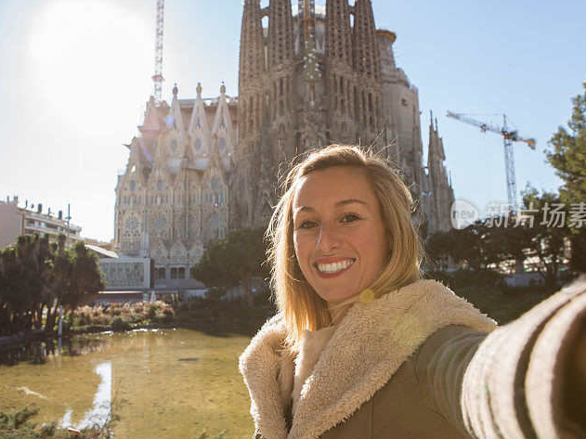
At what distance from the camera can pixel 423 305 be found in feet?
2.98

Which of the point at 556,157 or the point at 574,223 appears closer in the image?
the point at 574,223

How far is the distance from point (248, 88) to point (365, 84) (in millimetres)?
8529

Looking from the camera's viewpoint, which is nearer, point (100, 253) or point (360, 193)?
point (360, 193)

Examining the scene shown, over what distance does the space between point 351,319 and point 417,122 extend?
39046mm

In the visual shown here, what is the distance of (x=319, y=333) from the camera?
1.15 metres

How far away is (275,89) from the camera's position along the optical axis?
3001 cm

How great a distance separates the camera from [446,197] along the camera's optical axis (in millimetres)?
38865

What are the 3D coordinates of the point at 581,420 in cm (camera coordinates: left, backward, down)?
(-23, -35, 16)

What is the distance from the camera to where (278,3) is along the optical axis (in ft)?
100.0

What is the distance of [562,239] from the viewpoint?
1667 cm

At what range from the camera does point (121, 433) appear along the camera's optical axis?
20.2 ft

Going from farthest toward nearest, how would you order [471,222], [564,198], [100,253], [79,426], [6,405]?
1. [100,253]
2. [471,222]
3. [564,198]
4. [6,405]
5. [79,426]

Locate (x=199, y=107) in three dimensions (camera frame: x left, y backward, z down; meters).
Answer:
(8.68, -39.61, -10.41)

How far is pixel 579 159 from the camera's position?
11594mm

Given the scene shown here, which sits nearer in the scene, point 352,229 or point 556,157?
point 352,229

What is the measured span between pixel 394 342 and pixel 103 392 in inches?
357

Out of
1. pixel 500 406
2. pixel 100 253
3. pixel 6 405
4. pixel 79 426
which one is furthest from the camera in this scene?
pixel 100 253

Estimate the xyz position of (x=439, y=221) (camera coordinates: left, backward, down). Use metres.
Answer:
(-12.39, -36.68, 0.14)

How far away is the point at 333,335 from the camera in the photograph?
1.04 meters

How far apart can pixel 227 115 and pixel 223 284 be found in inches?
838

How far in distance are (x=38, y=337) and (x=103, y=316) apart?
3235 mm

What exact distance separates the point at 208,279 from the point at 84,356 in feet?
33.1
